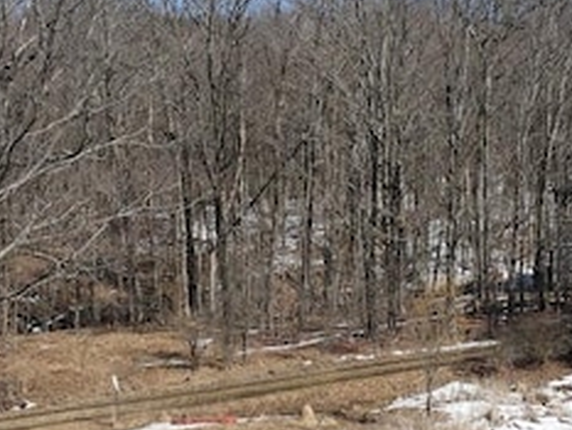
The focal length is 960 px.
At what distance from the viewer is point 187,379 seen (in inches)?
985

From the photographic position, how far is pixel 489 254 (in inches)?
1420

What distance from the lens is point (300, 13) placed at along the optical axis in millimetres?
36442

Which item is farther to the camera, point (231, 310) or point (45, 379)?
point (231, 310)

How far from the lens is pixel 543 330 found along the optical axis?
29203 mm

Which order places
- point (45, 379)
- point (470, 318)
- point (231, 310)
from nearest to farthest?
point (45, 379)
point (231, 310)
point (470, 318)

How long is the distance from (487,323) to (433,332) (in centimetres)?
301

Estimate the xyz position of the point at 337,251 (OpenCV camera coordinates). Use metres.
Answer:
(1.98, 1.41, 36.34)

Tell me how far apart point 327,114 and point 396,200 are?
695 centimetres

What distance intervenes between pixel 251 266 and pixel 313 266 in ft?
18.0

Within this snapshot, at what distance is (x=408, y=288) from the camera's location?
1370 inches

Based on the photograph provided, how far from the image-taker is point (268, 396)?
22580mm

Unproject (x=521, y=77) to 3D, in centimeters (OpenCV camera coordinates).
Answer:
(964, -561, 3892)

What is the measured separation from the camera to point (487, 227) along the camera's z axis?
3541cm

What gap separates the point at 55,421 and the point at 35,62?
12694 mm

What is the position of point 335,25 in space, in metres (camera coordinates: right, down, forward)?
(1.81, -6.87, 35.00)

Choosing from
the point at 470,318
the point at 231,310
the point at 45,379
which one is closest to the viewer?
the point at 45,379

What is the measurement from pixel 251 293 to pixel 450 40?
12.1 m

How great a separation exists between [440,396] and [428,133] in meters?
18.1

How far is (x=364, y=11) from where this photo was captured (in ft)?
112

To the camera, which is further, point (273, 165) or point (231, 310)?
point (273, 165)

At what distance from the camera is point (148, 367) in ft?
85.8

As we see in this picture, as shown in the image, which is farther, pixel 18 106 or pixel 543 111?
pixel 543 111
